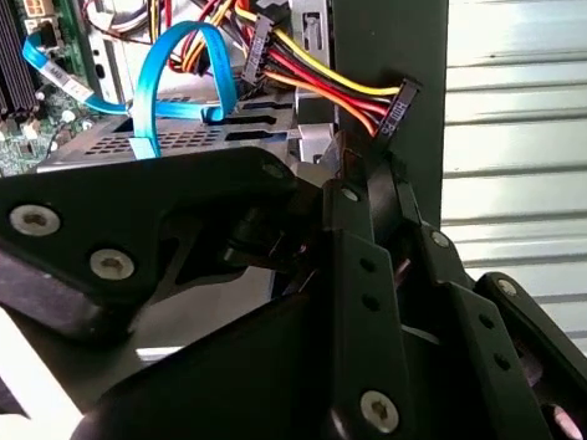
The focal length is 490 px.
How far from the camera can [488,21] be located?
30.3 centimetres

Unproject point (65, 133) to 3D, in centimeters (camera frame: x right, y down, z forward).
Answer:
(-15.0, -5.7, 33.2)

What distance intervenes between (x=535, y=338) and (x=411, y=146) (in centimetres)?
8.1

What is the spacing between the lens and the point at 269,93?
0.29 metres

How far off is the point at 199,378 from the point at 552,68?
0.33 m

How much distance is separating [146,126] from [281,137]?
67mm

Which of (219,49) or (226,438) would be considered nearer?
(226,438)

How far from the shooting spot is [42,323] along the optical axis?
0.07m

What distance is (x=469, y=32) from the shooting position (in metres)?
0.31

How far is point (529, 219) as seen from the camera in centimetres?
36.7

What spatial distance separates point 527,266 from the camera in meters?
0.39

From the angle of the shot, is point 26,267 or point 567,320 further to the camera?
point 567,320

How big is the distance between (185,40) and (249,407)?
0.748 feet

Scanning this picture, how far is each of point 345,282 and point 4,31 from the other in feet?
1.01

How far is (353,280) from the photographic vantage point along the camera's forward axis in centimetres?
8.8

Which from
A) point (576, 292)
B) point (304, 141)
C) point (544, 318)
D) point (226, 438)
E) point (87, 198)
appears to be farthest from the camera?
point (576, 292)

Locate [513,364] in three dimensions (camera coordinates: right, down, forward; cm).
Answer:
(3.8, 2.5, 8.3)

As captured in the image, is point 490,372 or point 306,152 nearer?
point 490,372

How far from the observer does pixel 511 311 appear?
0.11m

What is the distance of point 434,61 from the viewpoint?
151 millimetres

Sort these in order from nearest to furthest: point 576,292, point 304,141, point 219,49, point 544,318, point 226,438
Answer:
point 226,438
point 544,318
point 304,141
point 219,49
point 576,292

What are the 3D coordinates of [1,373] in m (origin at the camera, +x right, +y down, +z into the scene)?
(-0.045, 0.024, 0.080)
